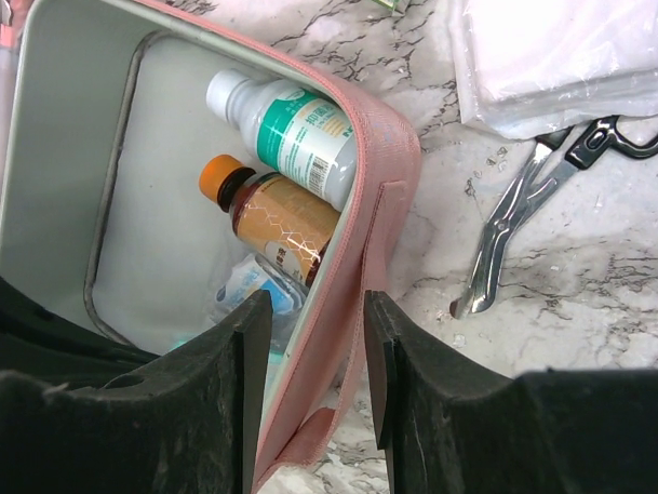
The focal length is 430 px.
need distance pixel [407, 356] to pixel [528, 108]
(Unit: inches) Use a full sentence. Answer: Pixel [528, 108] lies at a distance from pixel [407, 356] of about 6.4 inches.
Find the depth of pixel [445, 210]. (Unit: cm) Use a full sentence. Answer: The depth of pixel [445, 210] is 22.9 centimetres.
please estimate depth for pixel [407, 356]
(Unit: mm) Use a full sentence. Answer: Relative to the camera, pixel [407, 356] sits at a depth of 86 millimetres.
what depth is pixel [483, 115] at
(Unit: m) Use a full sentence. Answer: In camera coordinates, pixel [483, 115] has a depth of 0.203 metres.
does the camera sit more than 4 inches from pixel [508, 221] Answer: yep
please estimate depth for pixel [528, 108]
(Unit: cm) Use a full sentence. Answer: The z-distance from the camera to pixel [528, 108] is 19.9 centimetres.
